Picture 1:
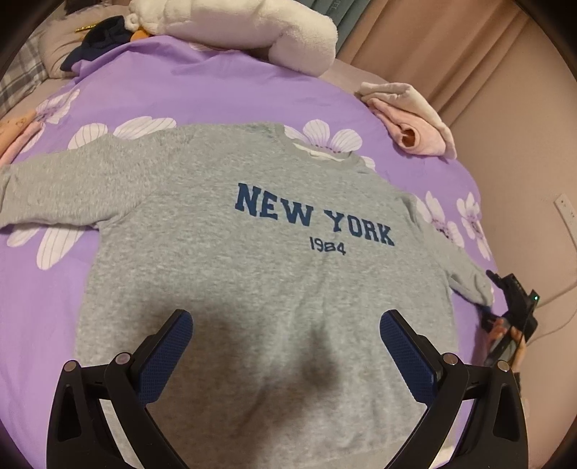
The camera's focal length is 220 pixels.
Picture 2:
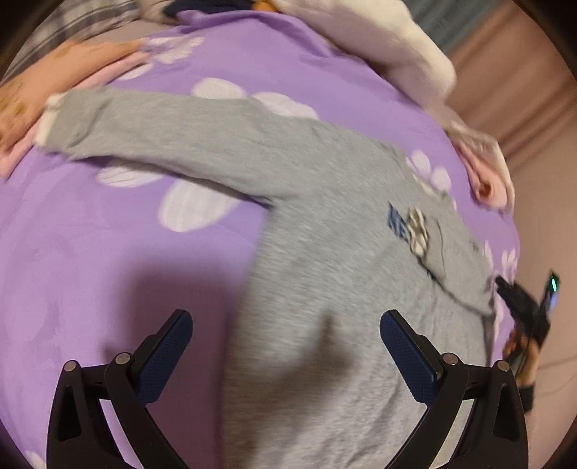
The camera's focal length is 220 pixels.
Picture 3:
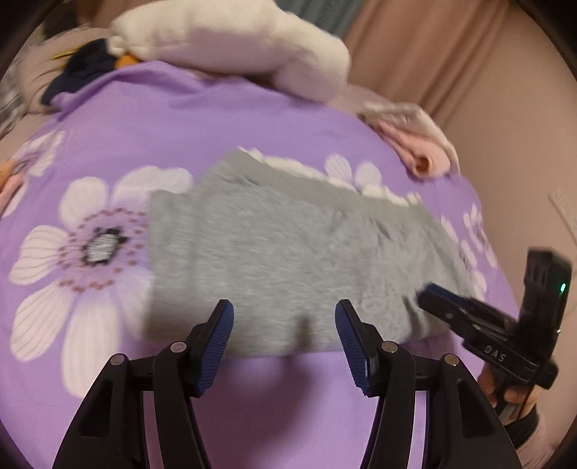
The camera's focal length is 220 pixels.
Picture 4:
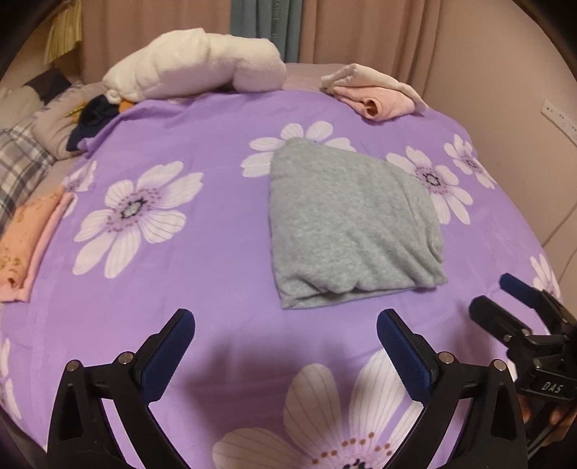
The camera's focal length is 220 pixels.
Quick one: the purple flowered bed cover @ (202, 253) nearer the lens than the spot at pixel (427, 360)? Nope
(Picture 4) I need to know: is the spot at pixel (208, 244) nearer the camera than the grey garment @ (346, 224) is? Nope
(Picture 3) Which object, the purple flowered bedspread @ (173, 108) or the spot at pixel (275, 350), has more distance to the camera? It's the purple flowered bedspread @ (173, 108).
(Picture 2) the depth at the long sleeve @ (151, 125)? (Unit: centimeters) Its depth is about 16.3 centimetres.
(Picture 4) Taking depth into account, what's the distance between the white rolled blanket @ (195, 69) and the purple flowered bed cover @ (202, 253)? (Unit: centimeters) Looks like 45.0 centimetres.
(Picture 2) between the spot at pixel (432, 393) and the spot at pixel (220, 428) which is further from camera The spot at pixel (220, 428) is more distant.
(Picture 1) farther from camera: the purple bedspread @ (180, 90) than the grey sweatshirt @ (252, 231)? Yep
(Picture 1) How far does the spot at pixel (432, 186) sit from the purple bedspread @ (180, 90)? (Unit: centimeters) Best guess: 59.9 centimetres.
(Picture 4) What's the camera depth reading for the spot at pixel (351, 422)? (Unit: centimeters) Its depth is about 15.0 centimetres.
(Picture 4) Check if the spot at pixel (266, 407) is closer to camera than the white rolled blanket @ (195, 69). Yep
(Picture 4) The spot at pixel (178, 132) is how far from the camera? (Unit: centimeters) Its depth is about 43.8 centimetres.
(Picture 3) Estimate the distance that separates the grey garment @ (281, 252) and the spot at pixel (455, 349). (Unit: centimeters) Roughly 26.8 centimetres in a straight line.
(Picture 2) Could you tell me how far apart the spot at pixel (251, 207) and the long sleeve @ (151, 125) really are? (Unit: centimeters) Straight line: 13.6 centimetres.
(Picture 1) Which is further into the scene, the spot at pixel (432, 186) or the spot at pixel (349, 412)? The spot at pixel (432, 186), I'd say.
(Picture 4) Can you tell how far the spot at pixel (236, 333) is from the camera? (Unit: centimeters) 19.7 centimetres or so.
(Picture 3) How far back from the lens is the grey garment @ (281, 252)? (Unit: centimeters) About 20.2 centimetres.
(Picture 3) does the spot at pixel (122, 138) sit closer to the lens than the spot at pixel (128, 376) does Nope
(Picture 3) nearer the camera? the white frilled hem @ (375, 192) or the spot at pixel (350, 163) The nearer one is the white frilled hem @ (375, 192).
